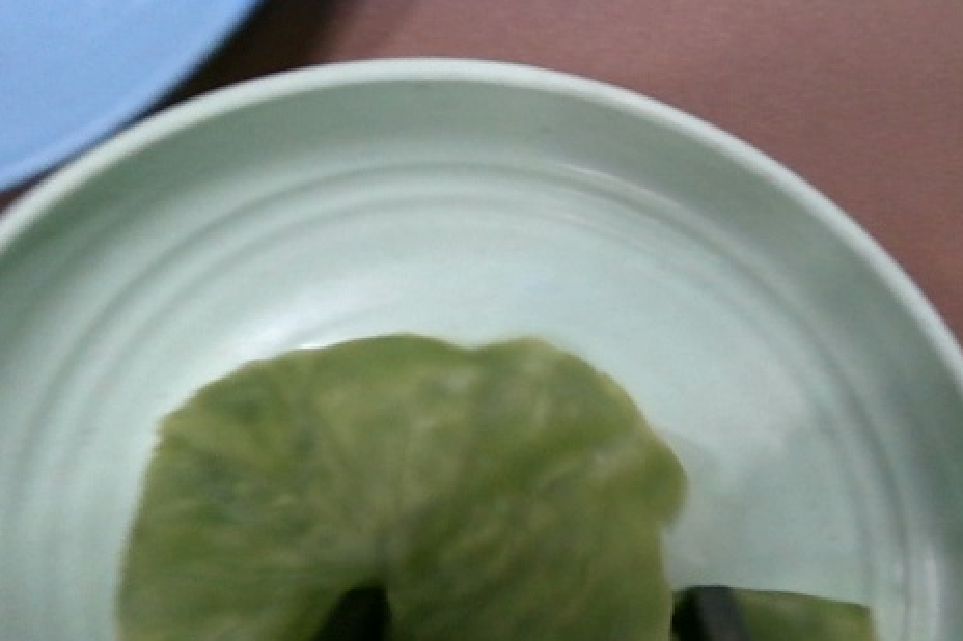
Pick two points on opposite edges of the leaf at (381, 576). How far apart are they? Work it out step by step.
Actual size ≈ 9.5 cm
Edges: (121, 576), (665, 576)
Size in the image = 665 − 121 = 544 px
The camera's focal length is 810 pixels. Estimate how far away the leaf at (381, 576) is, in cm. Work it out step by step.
Depth = focal length × actual size ÷ size in the image = 810 × 9.5 ÷ 544 = 14.1 cm
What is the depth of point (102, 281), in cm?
13.2
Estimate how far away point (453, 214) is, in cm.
13.5
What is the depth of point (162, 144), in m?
0.118
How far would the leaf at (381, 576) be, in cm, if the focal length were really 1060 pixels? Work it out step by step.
Depth = focal length × actual size ÷ size in the image = 1060 × 9.5 ÷ 544 = 18.5 cm
